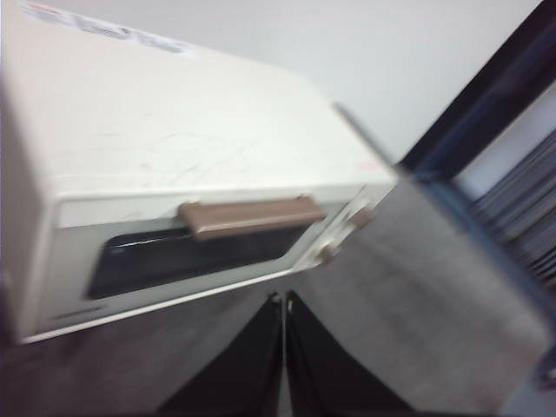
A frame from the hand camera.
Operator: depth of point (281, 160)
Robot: It's about 13.7in away.
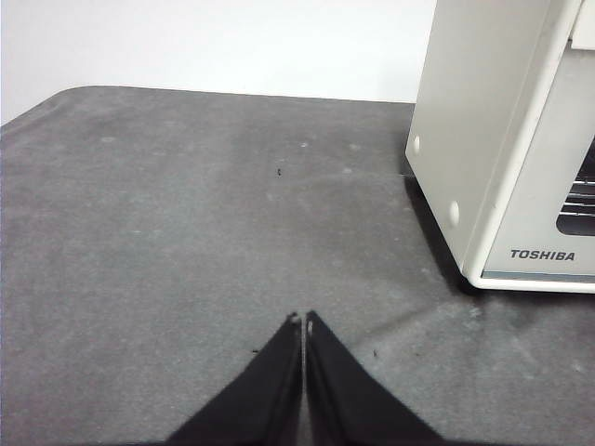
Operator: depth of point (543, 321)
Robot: It's about 11.4in away.
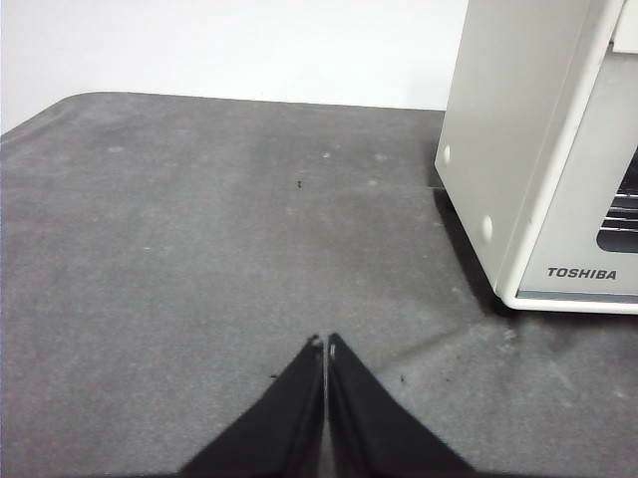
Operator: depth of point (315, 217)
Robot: It's about 16.1in away.
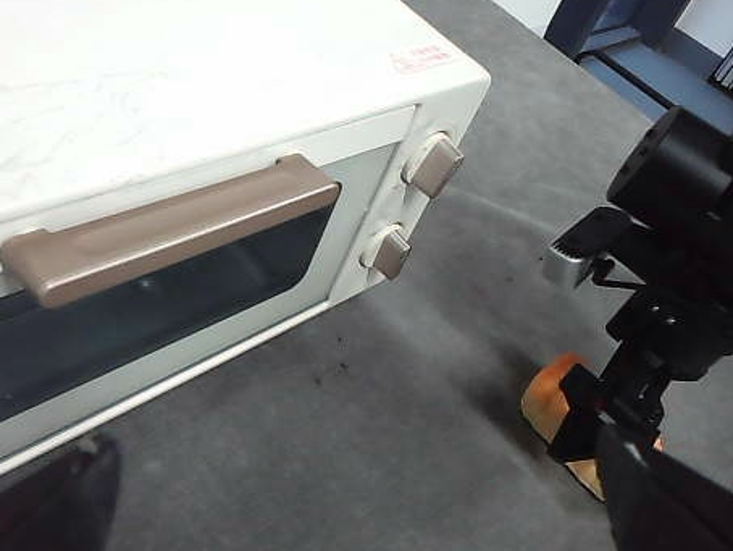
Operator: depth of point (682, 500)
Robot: It's about 3.7in away.
